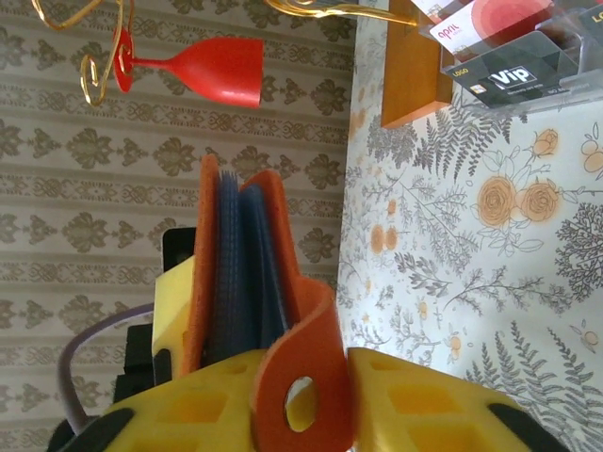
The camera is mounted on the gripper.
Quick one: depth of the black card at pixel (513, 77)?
That's 241 mm.
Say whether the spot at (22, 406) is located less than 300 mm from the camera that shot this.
No
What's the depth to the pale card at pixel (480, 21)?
It's 228 mm away.
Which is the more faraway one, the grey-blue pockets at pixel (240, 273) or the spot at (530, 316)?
the spot at (530, 316)
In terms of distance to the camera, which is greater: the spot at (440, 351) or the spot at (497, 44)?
The spot at (440, 351), I'd say.
